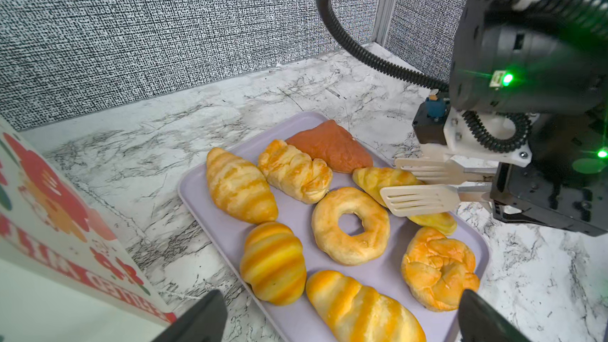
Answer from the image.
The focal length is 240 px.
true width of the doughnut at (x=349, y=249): 10.0 centimetres.
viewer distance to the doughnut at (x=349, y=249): 28.3 centimetres.
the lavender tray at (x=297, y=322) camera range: 25.4 centimetres.
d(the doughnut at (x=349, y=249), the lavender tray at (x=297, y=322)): 9.0 centimetres.
